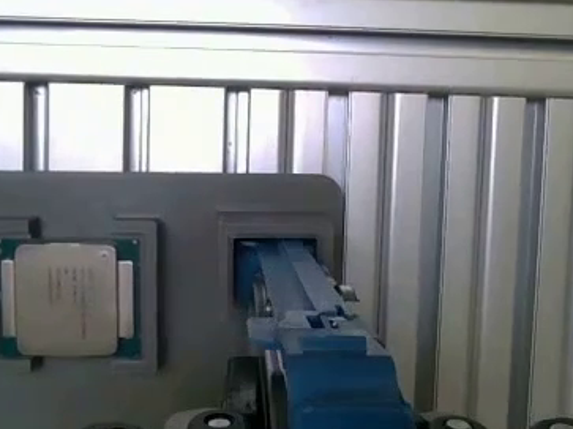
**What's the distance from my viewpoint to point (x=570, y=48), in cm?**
26cm

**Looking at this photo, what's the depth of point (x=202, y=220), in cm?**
24cm

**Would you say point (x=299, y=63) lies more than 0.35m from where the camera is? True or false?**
False

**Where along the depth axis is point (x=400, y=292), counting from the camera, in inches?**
10in

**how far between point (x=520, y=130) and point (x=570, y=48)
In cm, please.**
4cm

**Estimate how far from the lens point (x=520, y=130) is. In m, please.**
0.26m

